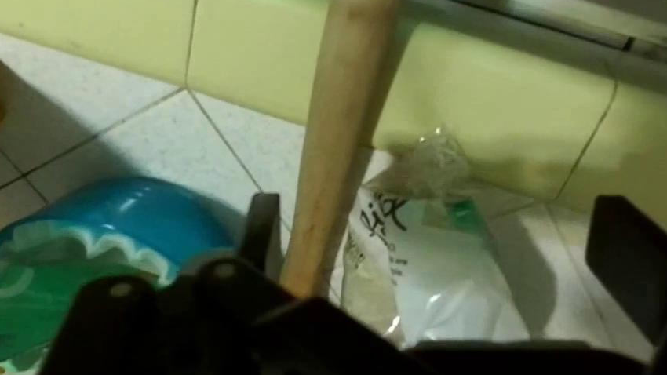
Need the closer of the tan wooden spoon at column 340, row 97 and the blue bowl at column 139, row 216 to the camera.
The tan wooden spoon is the nearer one.
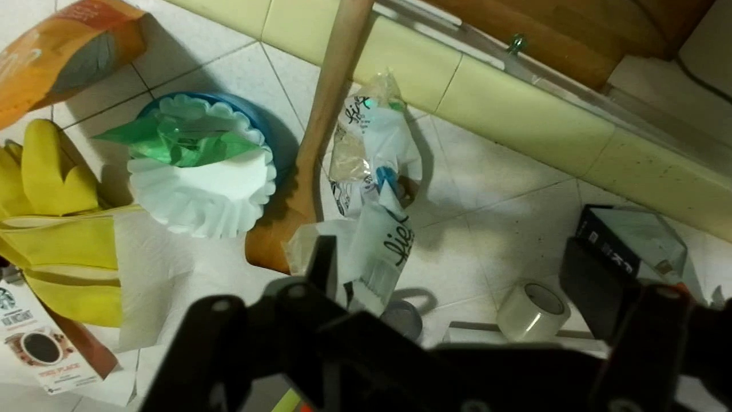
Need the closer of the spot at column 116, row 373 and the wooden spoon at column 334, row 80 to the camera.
The wooden spoon at column 334, row 80 is the nearer one.
